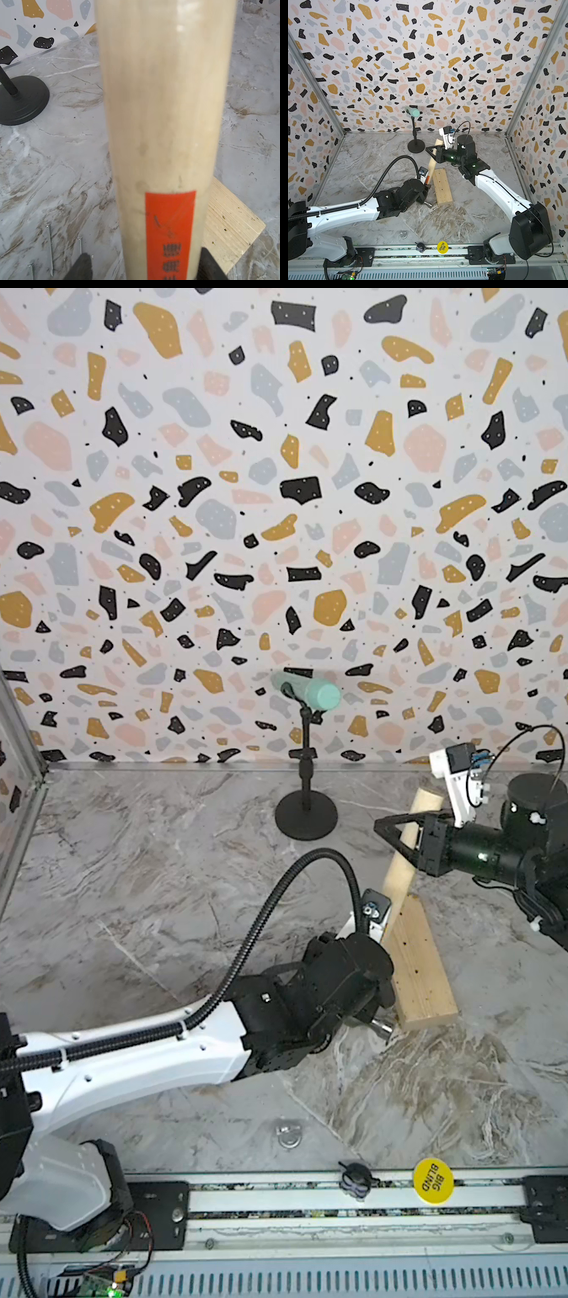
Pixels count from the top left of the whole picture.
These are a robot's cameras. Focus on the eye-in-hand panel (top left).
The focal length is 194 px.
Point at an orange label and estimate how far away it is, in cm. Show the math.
Position in the image: (170, 236)
Edges: (146, 254), (189, 254)
Size in pixels = 189 − 146 = 43 px
Physical size ≈ 1.4 cm
Distance from the camera = focal length × physical size / size in pixels = 194 × 1.4 / 43 = 6.3 cm
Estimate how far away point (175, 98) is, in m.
0.045
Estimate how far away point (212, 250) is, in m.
0.204
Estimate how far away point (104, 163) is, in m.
0.307
